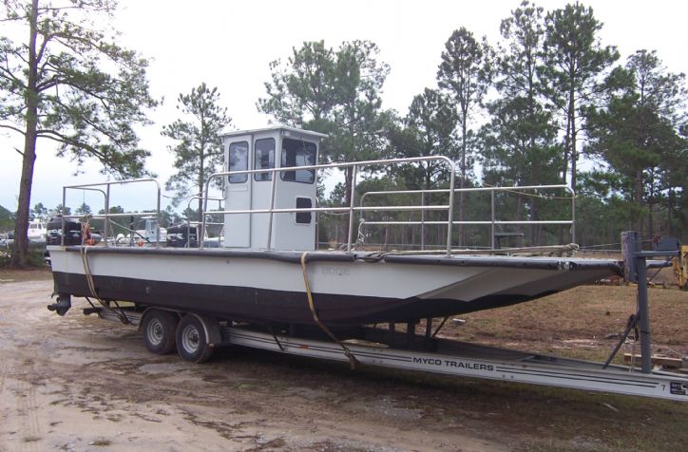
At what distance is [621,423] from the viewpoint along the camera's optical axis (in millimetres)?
5246

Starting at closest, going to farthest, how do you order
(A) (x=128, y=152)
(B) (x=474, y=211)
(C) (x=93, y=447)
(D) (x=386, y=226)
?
(C) (x=93, y=447), (D) (x=386, y=226), (A) (x=128, y=152), (B) (x=474, y=211)

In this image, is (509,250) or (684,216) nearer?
(509,250)

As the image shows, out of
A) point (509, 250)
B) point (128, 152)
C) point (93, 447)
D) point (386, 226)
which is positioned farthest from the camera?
point (128, 152)

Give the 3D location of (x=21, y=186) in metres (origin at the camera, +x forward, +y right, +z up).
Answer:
(24.44, -13.55, 1.66)

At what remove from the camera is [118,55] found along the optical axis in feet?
78.2

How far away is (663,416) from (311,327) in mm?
3849

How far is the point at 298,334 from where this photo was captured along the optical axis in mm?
7164

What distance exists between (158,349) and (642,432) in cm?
606

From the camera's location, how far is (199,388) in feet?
21.0

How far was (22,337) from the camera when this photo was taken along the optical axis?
9430 millimetres

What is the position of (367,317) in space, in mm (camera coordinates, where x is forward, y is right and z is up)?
(5809, 232, -915)

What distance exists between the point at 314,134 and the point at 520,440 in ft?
17.7

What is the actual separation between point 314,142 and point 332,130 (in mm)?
19840

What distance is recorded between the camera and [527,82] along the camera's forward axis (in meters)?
30.0

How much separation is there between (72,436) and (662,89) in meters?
40.8

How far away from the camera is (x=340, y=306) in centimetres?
589

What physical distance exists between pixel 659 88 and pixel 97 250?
38.3 m

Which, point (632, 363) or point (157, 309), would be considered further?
point (157, 309)

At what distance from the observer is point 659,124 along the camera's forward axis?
33125 millimetres

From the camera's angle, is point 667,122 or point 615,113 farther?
point 667,122

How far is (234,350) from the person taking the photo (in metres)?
8.38

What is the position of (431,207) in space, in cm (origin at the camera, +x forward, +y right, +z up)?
(506, 76, 16)
